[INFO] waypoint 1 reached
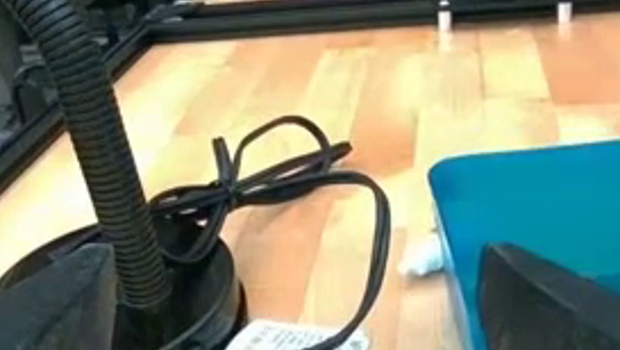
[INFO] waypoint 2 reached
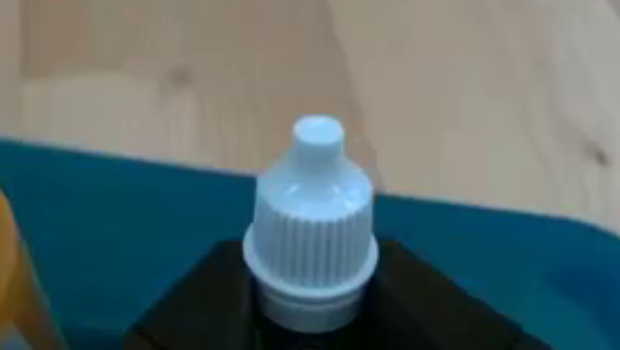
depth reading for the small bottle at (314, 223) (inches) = 3.3
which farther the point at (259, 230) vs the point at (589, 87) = point at (589, 87)
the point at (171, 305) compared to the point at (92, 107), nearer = point at (171, 305)
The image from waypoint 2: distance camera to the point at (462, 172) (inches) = 8.3
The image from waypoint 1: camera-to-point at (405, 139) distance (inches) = 20.5
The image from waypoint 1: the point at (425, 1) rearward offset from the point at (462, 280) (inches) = 17.8
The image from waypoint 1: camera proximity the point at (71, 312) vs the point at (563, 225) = point at (71, 312)
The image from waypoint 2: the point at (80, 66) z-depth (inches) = 8.2
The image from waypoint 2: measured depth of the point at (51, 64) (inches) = 8.2
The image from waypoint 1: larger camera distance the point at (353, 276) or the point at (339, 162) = point at (339, 162)
